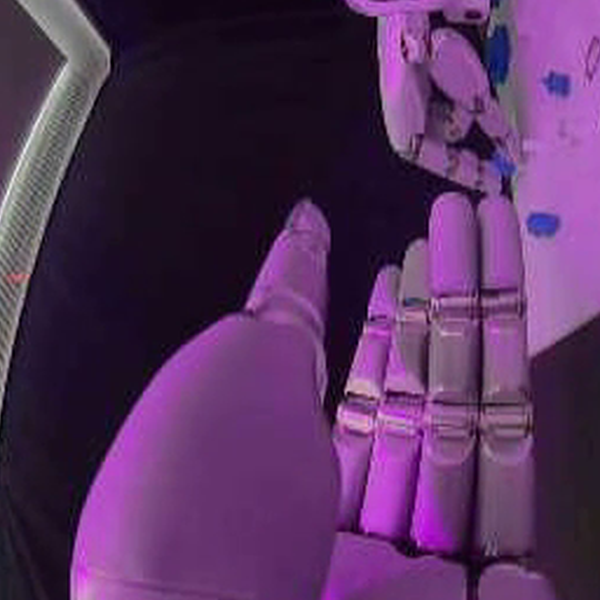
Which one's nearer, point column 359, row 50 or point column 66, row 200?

point column 359, row 50

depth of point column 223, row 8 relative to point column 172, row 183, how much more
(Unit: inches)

6.8 inches

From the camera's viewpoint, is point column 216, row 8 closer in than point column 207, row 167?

no

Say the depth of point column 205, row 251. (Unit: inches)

32.4 inches

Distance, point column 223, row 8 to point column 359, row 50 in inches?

26.2 inches

